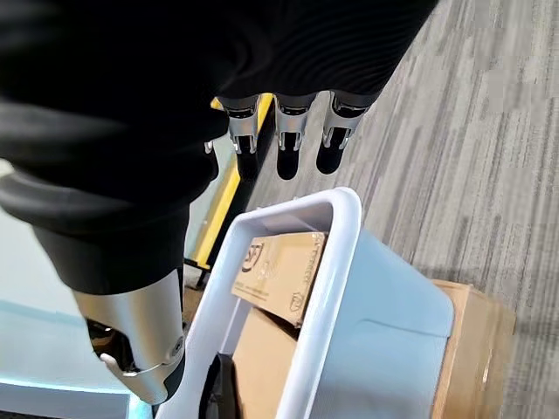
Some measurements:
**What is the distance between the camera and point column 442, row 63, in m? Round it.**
0.85 meters

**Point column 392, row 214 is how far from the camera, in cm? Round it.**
79 centimeters

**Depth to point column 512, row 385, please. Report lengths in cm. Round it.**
45 centimeters

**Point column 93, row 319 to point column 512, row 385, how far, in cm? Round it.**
64 centimeters

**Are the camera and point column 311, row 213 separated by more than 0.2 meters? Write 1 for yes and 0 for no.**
1

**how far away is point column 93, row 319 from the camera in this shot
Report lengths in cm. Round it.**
7 centimeters

